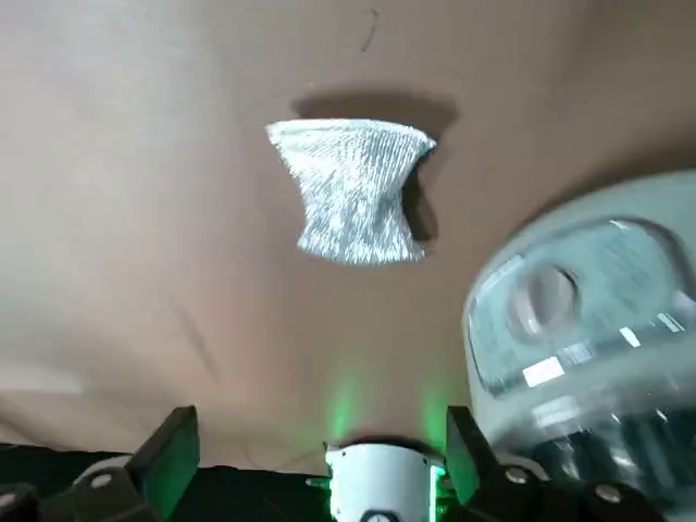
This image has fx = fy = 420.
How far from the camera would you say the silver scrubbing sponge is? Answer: roughly 244 mm
